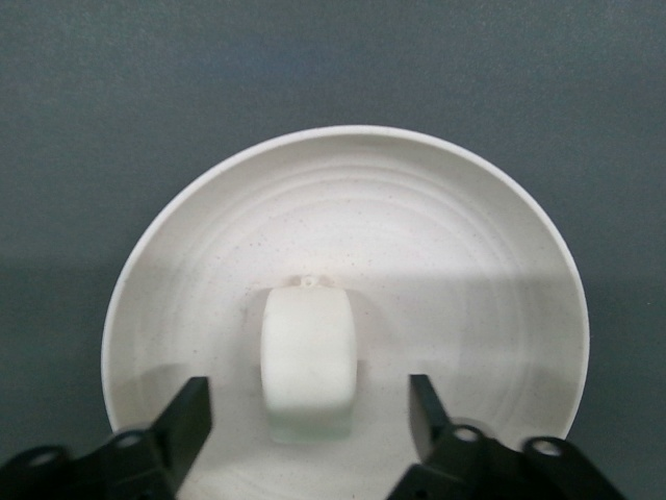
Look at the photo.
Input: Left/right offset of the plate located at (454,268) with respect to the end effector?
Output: right: 6.3 cm
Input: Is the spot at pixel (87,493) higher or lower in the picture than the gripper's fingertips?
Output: lower
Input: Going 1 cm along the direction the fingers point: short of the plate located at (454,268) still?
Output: yep
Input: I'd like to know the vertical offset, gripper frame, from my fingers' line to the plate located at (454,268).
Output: up: 5.4 cm
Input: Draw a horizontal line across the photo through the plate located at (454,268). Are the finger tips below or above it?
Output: below
